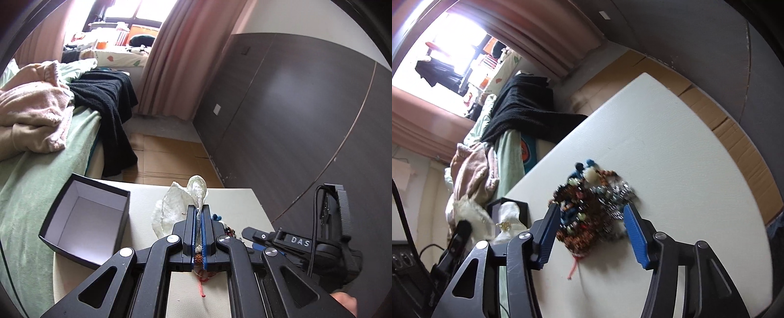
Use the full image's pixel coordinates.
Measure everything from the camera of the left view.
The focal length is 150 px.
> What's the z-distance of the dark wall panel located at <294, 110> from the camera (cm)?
59.2 cm
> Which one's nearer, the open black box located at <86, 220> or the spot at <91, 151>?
the open black box located at <86, 220>
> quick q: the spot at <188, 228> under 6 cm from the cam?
no
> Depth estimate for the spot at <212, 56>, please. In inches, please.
45.0 in
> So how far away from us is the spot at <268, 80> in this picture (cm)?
73.6 cm
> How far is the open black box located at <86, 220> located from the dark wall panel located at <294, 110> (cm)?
86.0 cm
